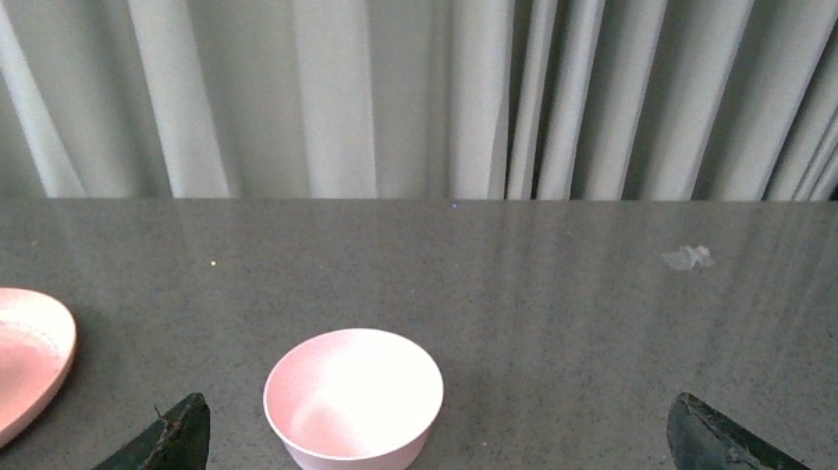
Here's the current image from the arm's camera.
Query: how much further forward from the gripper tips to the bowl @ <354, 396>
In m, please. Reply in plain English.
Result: Looks like 0.250 meters.
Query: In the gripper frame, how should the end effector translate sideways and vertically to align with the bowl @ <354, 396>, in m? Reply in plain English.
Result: Move the gripper 0.039 meters left and 0.218 meters down.
